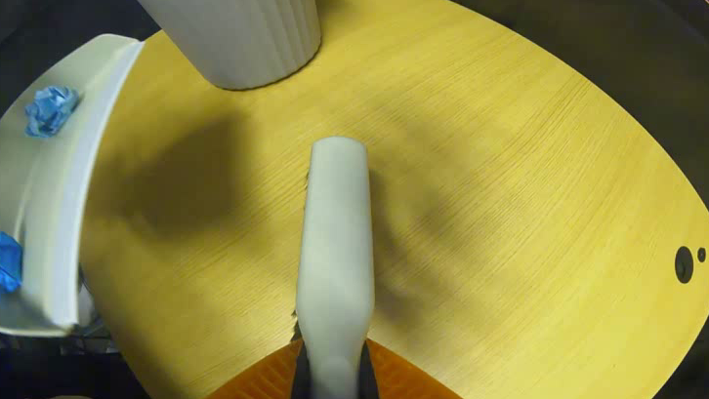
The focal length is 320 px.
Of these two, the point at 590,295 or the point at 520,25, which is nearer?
the point at 590,295

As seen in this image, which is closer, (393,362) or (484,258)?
(393,362)

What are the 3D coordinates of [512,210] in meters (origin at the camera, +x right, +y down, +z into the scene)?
(0.111, 0.007, 0.200)

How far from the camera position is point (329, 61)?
0.260 meters

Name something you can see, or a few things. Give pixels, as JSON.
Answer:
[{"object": "grey broom", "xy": [335, 248]}, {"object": "bin", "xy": [236, 3]}, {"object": "dustpan", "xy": [36, 197]}]

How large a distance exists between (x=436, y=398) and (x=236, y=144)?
233 millimetres

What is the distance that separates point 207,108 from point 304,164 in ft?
0.404

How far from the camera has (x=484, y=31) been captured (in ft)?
0.892

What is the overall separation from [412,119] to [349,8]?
0.198 meters

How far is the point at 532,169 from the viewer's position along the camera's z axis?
0.682ft

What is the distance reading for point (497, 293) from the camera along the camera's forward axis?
0.595ft

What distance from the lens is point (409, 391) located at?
0.091 meters

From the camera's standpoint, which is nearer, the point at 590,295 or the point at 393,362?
the point at 393,362

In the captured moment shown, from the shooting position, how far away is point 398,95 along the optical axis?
239 millimetres

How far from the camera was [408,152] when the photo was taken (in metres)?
0.220

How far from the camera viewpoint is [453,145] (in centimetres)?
21.9

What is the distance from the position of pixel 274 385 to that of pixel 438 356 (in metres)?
0.120

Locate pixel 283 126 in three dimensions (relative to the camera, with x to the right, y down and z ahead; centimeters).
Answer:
(-5.5, -6.6, 23.6)
